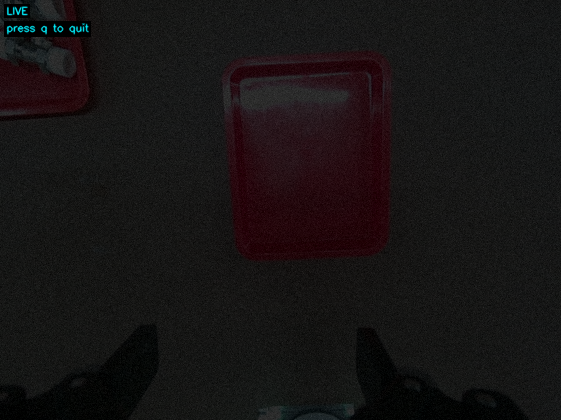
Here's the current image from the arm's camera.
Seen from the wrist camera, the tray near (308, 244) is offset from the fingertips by 6.0 cm to the right.
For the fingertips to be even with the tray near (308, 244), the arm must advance 44.0 cm.
